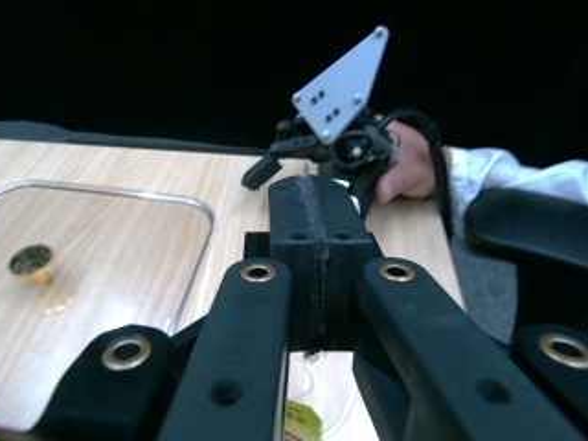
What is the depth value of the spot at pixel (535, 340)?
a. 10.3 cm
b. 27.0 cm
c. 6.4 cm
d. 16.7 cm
c

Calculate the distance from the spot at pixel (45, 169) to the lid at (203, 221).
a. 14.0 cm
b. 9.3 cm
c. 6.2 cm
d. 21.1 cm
d

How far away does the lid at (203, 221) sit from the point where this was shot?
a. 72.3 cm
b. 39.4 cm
b

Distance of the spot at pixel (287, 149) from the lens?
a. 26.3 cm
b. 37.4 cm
b

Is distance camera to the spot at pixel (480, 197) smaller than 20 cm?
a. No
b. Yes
a

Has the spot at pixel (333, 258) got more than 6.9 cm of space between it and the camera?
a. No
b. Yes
b

